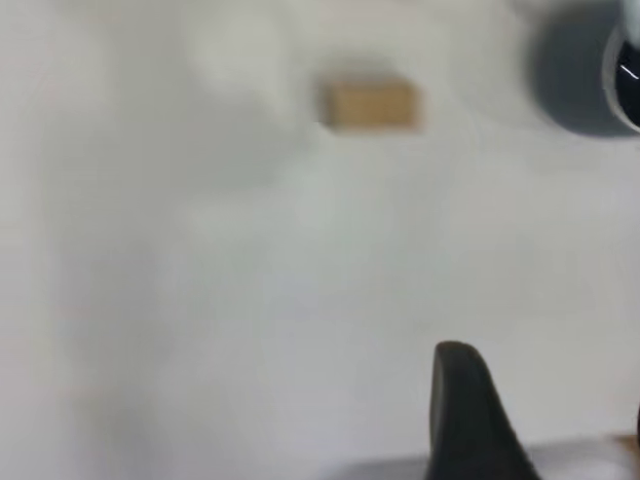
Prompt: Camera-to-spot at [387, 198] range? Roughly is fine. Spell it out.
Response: eighteen inches

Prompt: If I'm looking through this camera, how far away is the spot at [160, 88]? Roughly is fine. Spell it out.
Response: sixteen inches

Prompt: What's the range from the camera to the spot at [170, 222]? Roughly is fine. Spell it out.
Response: seventeen inches

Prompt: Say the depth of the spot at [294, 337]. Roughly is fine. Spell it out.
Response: nineteen inches

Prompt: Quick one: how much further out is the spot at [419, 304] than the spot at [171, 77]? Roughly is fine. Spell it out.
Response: three inches

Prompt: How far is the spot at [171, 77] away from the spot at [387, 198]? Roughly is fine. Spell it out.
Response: seven inches

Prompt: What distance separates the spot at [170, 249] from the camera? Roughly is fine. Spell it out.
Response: seventeen inches

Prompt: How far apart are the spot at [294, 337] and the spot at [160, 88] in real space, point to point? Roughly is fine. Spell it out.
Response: eight inches

